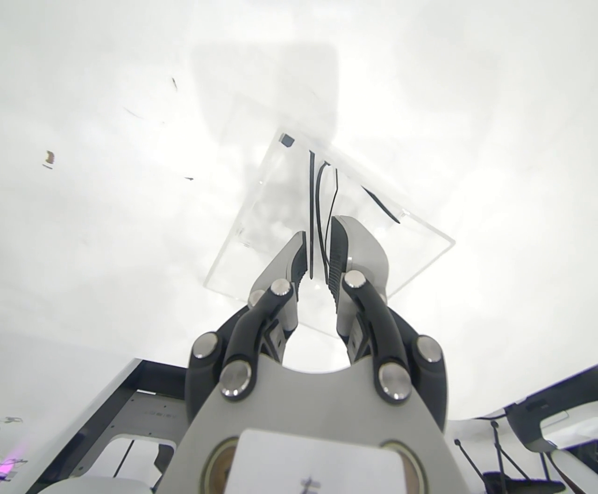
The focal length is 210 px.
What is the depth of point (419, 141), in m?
0.115
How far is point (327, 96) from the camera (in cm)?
10.4
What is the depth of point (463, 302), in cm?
18.4
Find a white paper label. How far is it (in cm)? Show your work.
Location: (271, 462)
Edges: (233, 461), (402, 461)
Size in pixels = 402 - 233 = 169 px
Actual size ≈ 3.5 cm
Distance = focal length * actual size / size in pixels = 210 * 3.5 / 169 = 4.3 cm
